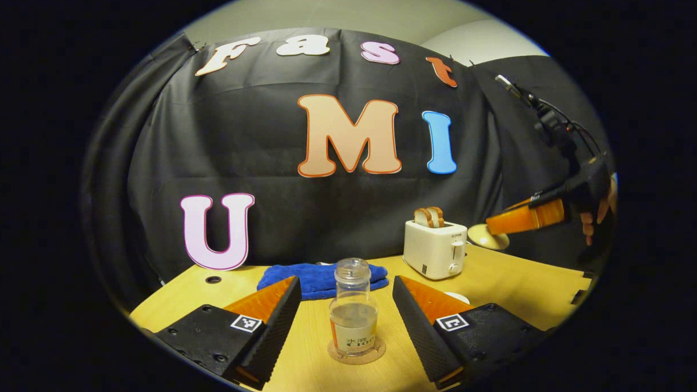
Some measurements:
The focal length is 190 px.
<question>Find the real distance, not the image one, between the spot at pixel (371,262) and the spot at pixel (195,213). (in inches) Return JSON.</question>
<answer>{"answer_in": 23.9}</answer>
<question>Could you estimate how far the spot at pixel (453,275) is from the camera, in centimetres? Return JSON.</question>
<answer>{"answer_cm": 38.1}</answer>
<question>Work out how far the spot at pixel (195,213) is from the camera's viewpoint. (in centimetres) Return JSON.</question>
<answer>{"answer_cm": 42.4}</answer>
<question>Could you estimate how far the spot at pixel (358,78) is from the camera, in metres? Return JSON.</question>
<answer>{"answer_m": 0.543}</answer>
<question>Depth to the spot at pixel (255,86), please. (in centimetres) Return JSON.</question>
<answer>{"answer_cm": 45.8}</answer>
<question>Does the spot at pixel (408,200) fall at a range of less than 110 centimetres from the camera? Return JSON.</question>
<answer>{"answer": true}</answer>
